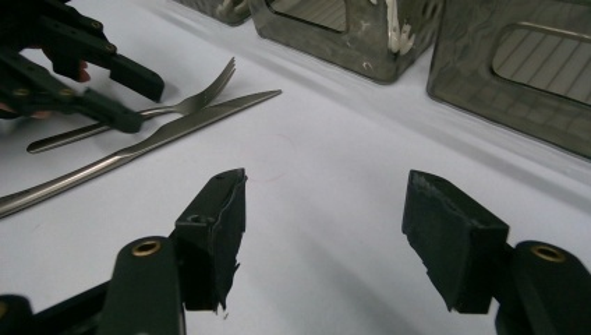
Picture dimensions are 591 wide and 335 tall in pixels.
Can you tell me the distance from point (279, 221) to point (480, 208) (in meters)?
0.113

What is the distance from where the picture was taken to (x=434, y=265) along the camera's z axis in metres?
0.083

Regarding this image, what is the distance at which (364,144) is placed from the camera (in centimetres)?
19.1

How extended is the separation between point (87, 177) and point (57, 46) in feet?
0.336

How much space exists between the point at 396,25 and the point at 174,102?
7.11 inches

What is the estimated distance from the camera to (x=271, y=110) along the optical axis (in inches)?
8.88

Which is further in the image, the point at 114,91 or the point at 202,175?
the point at 114,91

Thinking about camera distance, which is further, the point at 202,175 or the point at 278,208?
the point at 202,175

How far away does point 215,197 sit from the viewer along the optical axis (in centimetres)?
8.0

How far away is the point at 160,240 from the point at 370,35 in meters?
0.182

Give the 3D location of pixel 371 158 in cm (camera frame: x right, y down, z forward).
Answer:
(4.6, -0.6, 18.4)

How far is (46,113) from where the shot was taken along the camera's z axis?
211mm

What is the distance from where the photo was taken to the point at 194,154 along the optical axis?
21.4 centimetres

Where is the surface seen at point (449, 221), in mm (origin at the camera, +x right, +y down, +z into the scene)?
(38, 13, 75)

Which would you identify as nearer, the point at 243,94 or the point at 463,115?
the point at 463,115

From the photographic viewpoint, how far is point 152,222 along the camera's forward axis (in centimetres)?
18.6

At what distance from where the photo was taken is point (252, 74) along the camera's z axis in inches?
10.08

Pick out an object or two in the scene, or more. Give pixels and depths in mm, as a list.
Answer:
- fork [202, 98]: 246 mm
